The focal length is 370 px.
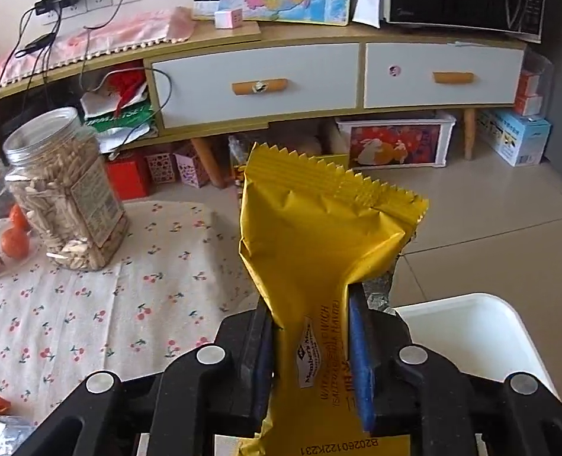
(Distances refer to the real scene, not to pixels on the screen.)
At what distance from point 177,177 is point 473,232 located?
0.817m

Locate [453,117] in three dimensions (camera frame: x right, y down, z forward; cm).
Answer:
(48.5, -30.7, 91.8)

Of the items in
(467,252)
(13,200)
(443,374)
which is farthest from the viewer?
(467,252)

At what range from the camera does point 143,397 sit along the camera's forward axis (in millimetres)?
74

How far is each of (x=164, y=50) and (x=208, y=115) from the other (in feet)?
0.611

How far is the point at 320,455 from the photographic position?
92 millimetres

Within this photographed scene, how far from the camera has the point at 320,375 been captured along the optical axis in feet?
0.326

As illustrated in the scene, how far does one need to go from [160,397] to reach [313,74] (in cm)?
81.6

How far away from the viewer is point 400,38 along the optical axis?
0.732 meters

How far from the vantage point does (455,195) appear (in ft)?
2.967

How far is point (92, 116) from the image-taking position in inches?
32.03

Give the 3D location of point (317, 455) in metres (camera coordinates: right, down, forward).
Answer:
(0.009, 0.067, 0.092)

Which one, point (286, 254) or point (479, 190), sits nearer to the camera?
point (286, 254)

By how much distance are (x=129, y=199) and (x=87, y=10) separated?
0.588 meters

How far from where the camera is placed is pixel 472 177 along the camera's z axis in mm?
955

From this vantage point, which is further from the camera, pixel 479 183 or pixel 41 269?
pixel 479 183

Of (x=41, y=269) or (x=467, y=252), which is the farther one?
(x=467, y=252)

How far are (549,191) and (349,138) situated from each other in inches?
25.08

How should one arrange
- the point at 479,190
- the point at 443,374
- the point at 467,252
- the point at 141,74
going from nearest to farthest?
the point at 443,374
the point at 467,252
the point at 141,74
the point at 479,190

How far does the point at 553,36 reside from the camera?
76.2 cm

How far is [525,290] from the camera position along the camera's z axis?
2.118ft

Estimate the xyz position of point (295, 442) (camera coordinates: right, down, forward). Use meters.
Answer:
(0.003, 0.061, 0.092)

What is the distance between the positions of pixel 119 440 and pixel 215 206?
0.903 meters
